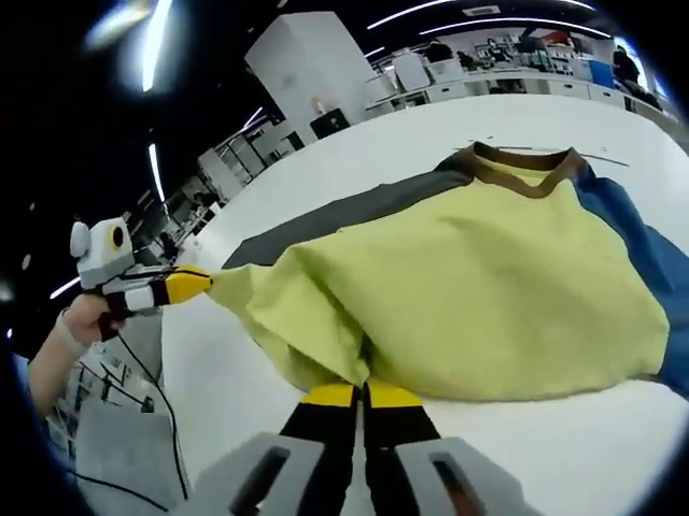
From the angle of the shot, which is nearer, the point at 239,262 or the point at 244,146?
the point at 239,262

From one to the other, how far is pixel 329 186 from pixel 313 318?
356 millimetres

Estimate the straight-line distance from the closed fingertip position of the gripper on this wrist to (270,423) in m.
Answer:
0.095

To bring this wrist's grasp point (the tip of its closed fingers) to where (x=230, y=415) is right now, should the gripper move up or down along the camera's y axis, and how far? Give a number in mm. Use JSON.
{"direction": "down", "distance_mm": 73}

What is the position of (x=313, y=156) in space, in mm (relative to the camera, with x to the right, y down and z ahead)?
(-167, -472, 794)

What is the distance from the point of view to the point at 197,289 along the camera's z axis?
0.182 meters

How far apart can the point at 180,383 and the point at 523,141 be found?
24.42 inches

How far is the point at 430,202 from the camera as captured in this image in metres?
0.214

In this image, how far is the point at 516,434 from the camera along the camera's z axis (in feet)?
0.227

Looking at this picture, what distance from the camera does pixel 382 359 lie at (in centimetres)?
10.6

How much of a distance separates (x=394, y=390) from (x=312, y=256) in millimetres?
79

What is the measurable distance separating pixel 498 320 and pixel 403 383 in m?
0.055

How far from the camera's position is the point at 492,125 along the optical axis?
30.8 centimetres

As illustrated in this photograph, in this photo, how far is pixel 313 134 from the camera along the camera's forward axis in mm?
2518

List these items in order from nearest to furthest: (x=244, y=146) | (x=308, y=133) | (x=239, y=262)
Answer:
(x=239, y=262) < (x=308, y=133) < (x=244, y=146)

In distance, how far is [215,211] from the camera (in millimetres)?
1279

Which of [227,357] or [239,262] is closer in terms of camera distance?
[227,357]

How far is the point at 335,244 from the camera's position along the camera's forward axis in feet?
0.376

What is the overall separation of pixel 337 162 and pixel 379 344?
0.540m

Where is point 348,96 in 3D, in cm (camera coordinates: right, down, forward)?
(-9.3, -207.2, 200.4)

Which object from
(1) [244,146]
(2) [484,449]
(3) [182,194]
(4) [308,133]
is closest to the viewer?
(2) [484,449]

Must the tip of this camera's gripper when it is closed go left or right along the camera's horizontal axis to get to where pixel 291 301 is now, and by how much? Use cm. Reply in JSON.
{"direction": "left", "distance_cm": 4.6}

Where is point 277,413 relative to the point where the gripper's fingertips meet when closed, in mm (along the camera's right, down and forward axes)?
(-71, 48, 13)

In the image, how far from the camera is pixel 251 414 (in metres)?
0.149

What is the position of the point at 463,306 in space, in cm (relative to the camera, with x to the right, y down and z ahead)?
(4.9, 1.4, 9.5)

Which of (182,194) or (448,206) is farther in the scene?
(182,194)

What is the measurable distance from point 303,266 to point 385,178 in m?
0.255
